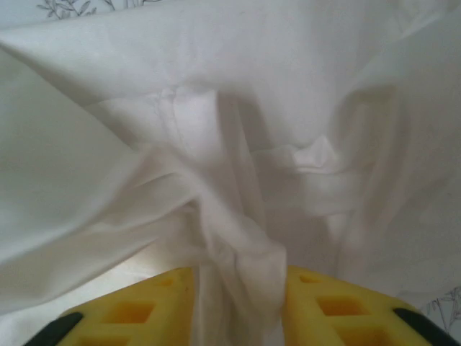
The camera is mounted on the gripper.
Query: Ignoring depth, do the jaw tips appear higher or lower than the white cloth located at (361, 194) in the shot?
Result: lower
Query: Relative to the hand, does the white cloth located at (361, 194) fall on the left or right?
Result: right
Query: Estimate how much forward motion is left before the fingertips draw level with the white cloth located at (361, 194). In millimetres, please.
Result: 55
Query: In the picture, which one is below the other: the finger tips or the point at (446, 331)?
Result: the point at (446, 331)
